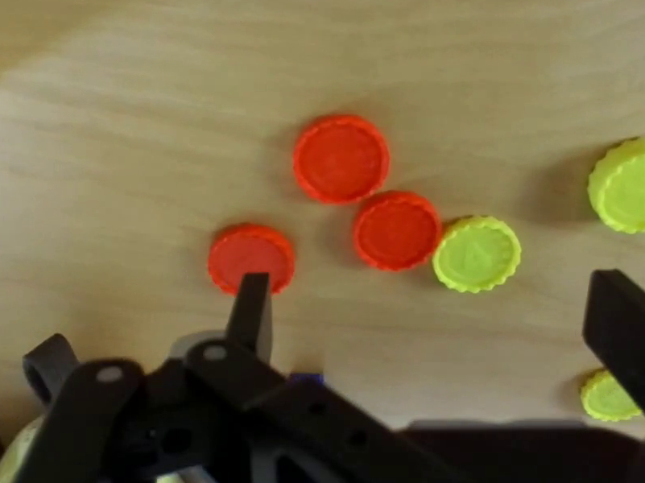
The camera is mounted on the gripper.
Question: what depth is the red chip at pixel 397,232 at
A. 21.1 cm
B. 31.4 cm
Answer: A.

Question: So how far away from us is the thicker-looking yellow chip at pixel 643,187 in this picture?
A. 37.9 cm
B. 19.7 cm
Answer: B.

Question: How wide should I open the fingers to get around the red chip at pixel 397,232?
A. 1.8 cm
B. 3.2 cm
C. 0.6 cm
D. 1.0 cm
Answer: B.

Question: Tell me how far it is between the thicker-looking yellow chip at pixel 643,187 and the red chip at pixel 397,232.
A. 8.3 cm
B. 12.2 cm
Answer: A.

